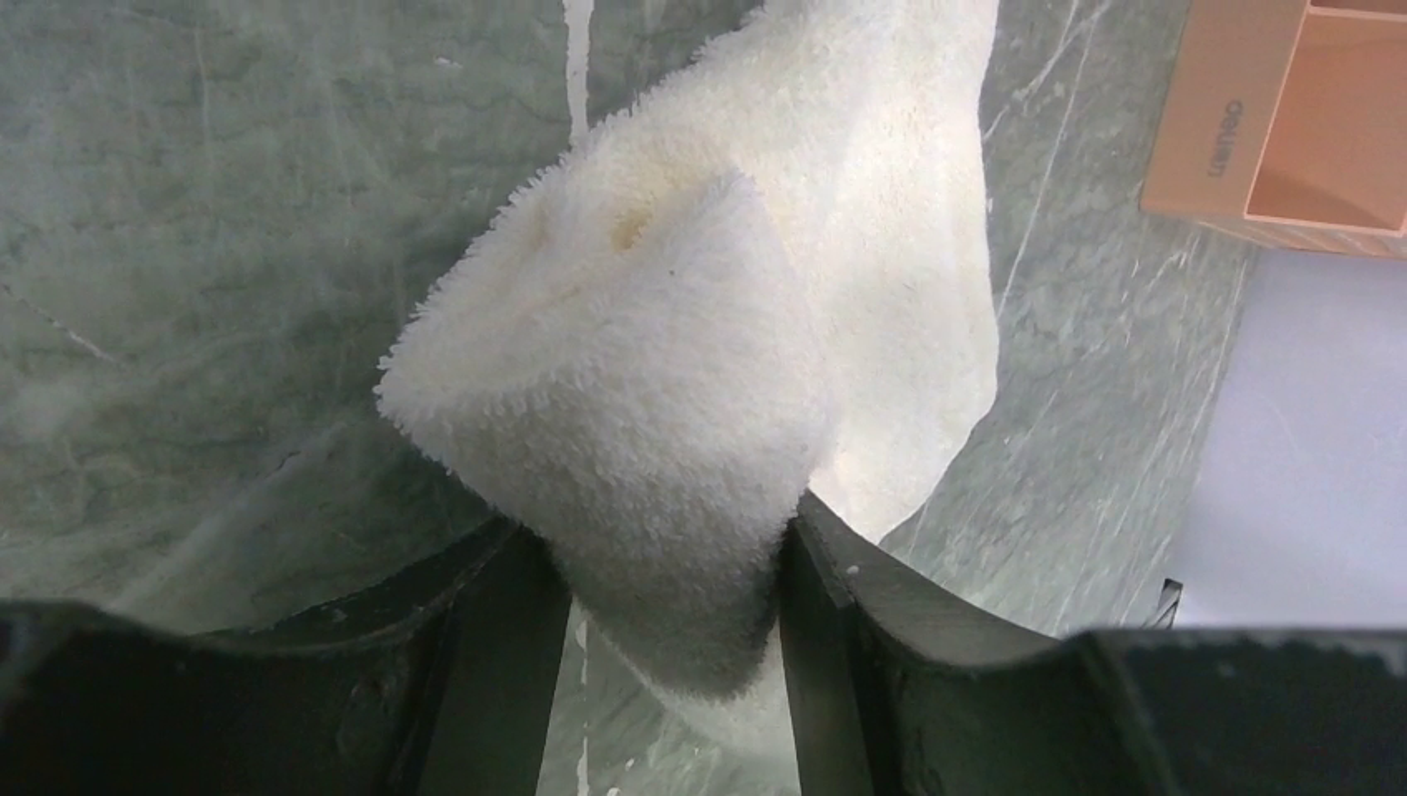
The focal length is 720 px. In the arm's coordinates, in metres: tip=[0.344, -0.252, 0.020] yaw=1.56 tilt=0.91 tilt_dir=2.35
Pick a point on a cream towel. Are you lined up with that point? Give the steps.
Cream towel: pixel (701, 344)
Going straight down, the gripper lands at: (623, 463)
Offset right in the image ≈ -0.020 m, after correcting for the viewing angle (in raw pixels, the point is right of the landing spot)
Offset up in the image ≈ 0.038 m
Image right, in the arm's axes = (cos(yaw), sin(yaw)) = (cos(1.56), sin(1.56)) = (0.011, 1.000)
Image up, in the arm's axes = (-sin(yaw), cos(yaw)) = (-1.000, 0.011)
Move = offset right · image right + offset up · image up = -0.020 · (0.011, 1.000) + 0.038 · (-1.000, 0.011) = (-0.038, -0.020) m
Target = tip + move = (0.344, -0.252) + (-0.038, -0.020) = (0.306, -0.272) m
Length of the move = √((-0.038)² + (-0.020)²) = 0.043 m
Lined up (within 0.02 m)? 0.043 ≥ 0.02, so no
